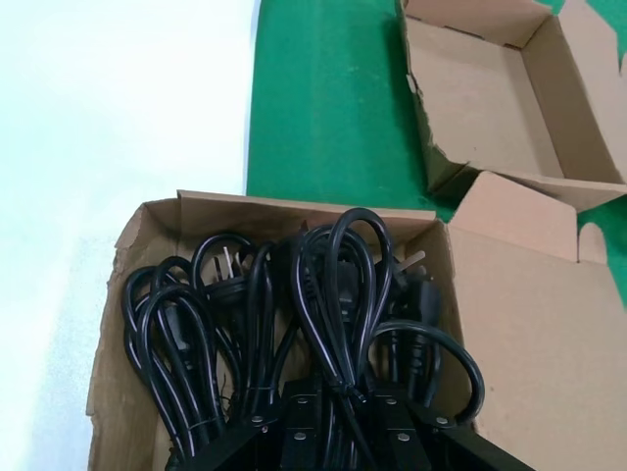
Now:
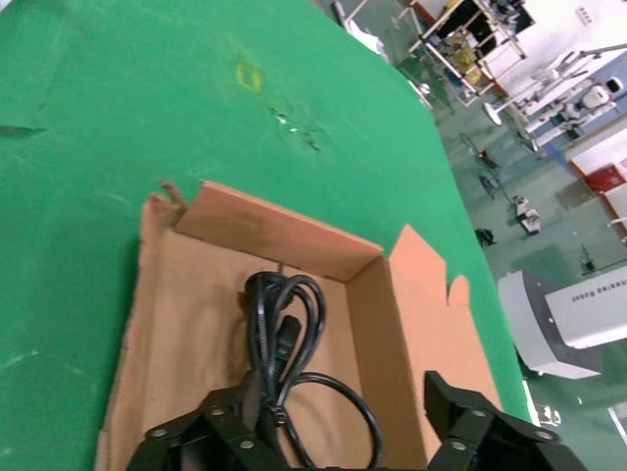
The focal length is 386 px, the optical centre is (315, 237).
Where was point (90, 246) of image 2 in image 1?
[364, 24]
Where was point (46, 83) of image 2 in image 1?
out of view
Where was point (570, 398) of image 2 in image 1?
out of view
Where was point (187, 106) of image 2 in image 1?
out of view
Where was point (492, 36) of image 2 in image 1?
out of view
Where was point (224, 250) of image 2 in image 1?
[433, 27]
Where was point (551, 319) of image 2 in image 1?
out of view
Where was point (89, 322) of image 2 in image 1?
[375, 57]
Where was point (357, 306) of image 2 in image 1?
[532, 61]
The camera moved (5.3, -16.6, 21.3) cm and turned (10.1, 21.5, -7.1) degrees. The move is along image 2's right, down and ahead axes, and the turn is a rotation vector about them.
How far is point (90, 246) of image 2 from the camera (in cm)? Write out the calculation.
Match in image 1: (364, 24)
Lens distortion: small
Corrected for the turn = (364, 24) rotated by (-10.1, -21.5, 7.1) degrees = (239, 102)
Parallax in x = 239 - 90 = 149 px
Pixels from centre = 239 - 315 = -76 px
Depth = (focal length × move right - pixels from centre × move ahead) / parallax = (386 × 5.3 - (-76) × 21.3) / 149 = (2045.8 - (-1618.8)) / 149 = 3664.6 / 149 = 24.6 cm
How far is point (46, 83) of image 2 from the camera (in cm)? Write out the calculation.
Match in image 1: out of view, so can't triangulate
Depth ≈ 25.0 cm
